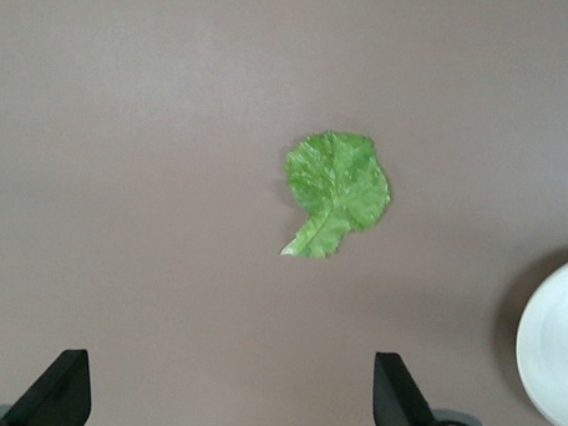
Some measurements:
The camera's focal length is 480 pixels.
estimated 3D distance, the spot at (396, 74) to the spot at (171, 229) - 33.6cm
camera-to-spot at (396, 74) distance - 56.4cm
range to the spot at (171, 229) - 61.7cm
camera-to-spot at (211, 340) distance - 63.2cm
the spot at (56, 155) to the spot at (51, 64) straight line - 11.8cm
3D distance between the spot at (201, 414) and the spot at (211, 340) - 10.4cm
